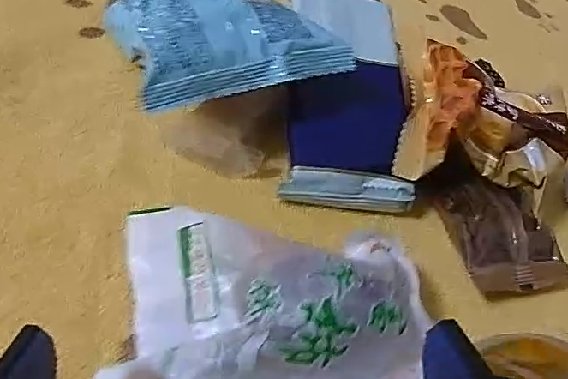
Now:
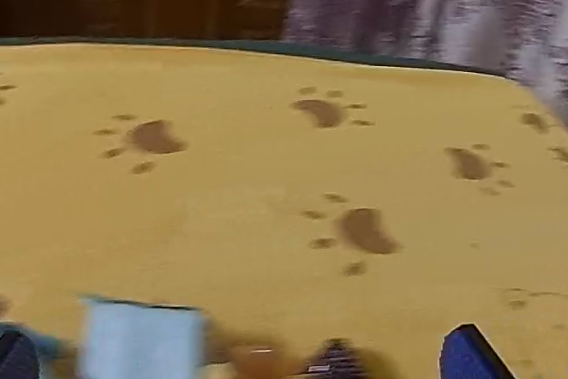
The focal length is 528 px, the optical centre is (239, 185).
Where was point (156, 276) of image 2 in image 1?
hidden
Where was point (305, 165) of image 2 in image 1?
out of view
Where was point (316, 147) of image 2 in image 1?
out of view
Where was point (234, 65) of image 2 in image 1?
out of view
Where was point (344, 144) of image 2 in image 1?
out of view
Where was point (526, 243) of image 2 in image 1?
out of view
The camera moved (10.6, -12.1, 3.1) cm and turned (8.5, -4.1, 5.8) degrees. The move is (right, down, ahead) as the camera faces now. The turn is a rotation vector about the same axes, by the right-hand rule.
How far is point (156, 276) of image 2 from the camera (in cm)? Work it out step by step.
Same point in image 1: hidden, so can't triangulate
Depth by eye ~ 29.5 cm
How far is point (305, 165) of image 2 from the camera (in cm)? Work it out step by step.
Same point in image 1: out of view, so can't triangulate
Depth by eye ~ 38.7 cm
